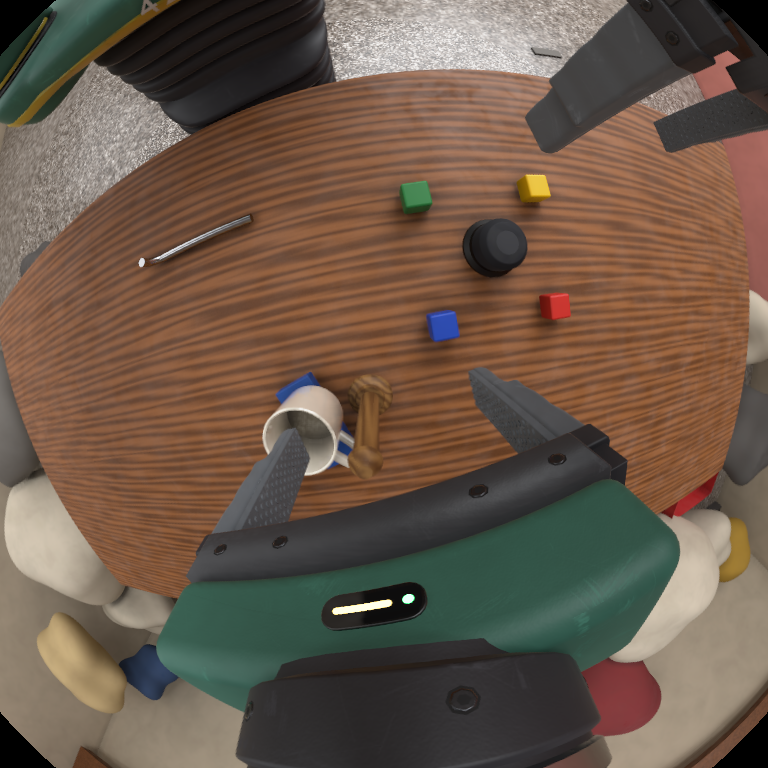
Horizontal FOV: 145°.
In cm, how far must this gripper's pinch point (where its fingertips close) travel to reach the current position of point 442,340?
17.1

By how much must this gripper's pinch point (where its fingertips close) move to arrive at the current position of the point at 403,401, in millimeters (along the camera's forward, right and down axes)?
(194, 23, 1)

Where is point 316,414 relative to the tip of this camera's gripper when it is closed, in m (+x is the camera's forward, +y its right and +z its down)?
(0.092, -0.064, 0.008)

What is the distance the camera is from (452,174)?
0.971 feet

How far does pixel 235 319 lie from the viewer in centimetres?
34.4

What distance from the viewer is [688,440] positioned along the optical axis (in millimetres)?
423

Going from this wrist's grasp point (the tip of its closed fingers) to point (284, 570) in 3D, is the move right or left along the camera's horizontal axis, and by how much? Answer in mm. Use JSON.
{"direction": "left", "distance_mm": 23}

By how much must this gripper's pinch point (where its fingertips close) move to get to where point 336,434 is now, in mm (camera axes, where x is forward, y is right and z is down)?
(105, -47, 29)

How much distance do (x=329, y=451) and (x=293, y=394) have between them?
0.241ft

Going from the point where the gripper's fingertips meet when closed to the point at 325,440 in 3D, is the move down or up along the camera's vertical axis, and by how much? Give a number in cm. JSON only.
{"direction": "down", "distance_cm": 4.7}

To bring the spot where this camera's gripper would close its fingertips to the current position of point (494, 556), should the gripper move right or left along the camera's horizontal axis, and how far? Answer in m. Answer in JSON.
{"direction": "right", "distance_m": 0.018}

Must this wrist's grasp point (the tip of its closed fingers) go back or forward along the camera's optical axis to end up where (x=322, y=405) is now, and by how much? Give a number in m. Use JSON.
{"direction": "forward", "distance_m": 0.116}

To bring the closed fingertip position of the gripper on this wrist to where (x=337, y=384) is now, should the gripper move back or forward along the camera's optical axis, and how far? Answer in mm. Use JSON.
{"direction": "forward", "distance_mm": 186}

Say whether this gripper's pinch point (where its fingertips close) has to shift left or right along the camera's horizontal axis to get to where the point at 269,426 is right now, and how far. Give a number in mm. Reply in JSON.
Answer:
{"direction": "left", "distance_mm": 116}

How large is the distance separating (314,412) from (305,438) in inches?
3.91

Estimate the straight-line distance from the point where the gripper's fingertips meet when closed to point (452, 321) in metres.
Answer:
0.178

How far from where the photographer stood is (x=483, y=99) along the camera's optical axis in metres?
0.259

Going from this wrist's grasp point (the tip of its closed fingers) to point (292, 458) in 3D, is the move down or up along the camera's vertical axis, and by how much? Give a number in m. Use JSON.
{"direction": "down", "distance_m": 0.022}

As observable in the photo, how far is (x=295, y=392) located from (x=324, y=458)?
0.080 m

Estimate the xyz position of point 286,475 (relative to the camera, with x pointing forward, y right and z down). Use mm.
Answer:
(148, -51, 47)
